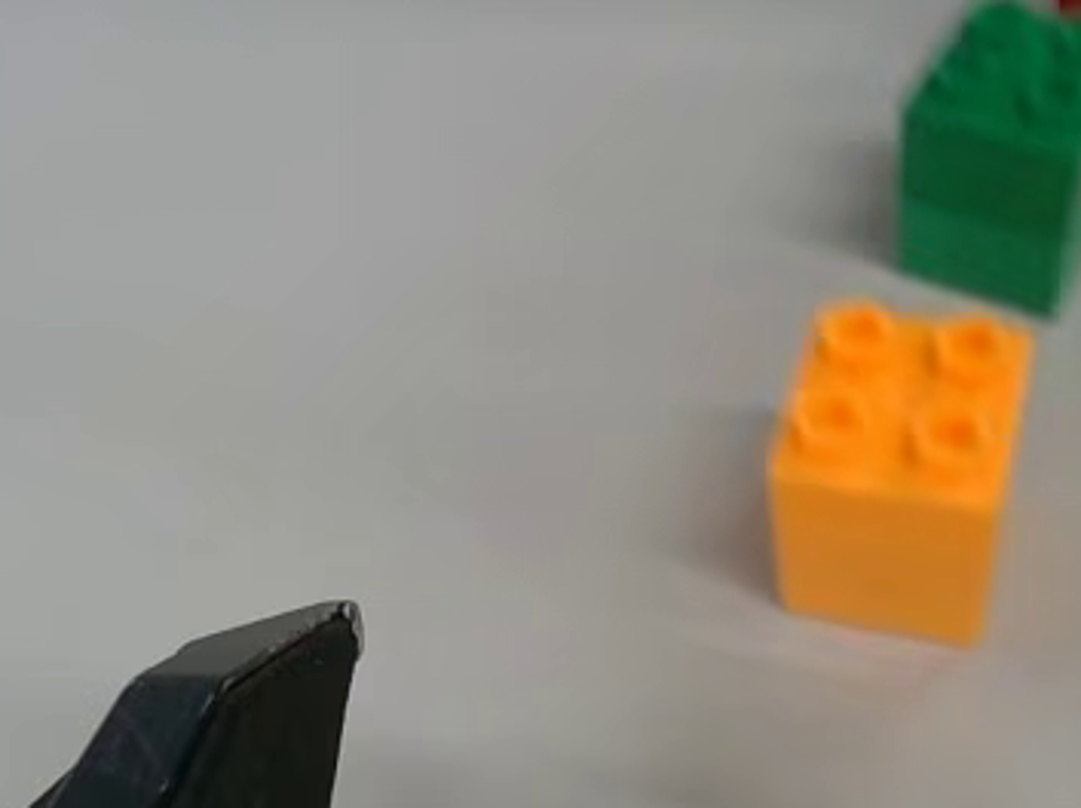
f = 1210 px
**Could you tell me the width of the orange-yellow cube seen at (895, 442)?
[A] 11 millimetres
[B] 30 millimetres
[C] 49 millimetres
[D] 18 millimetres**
B

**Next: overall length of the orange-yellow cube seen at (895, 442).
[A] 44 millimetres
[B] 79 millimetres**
A

